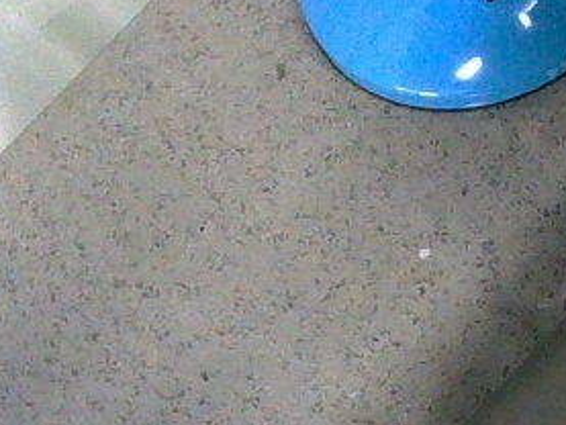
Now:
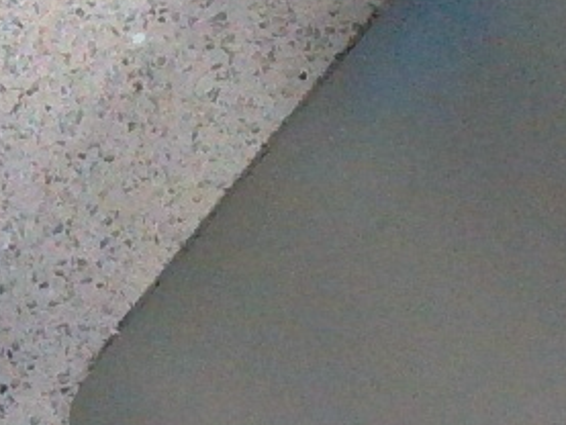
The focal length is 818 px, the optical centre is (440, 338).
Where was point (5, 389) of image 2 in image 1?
out of view
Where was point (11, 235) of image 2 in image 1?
[318, 396]
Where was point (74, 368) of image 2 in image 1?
out of view
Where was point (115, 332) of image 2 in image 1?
out of view
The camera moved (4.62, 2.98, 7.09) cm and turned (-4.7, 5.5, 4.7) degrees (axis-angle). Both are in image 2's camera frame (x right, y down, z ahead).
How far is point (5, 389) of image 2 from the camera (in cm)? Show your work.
Same point in image 1: out of view, so can't triangulate
Estimated depth ≈ 21.8 cm
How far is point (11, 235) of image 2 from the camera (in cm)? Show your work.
Same point in image 1: (318, 396)
Lens distortion: small
Corrected for the turn = (318, 396) rotated by (4.7, -5.5, -4.7) degrees = (239, 342)
Disparity in x = 239 - 11 = 228 px
Pixels from centre = 239 - 440 = -201 px
Depth = (focal length · move right - pixels from centre · move ahead) / disparity = (818 · 4.62 - (-201) · 7.09) / 228 = (3779.16 - (-1425.09)) / 228 = 5204.25 / 228 = 22.8 cm
